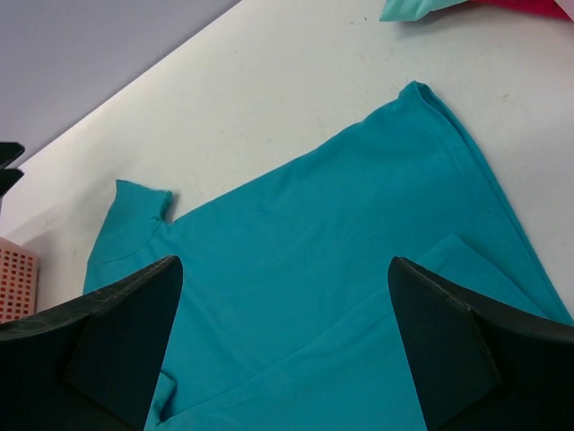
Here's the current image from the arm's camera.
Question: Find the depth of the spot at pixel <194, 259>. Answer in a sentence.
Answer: That's 17 inches.

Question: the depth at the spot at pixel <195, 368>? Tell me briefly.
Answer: 15 inches or so.

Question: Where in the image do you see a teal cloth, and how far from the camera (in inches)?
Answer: <314, 260>, 14 inches

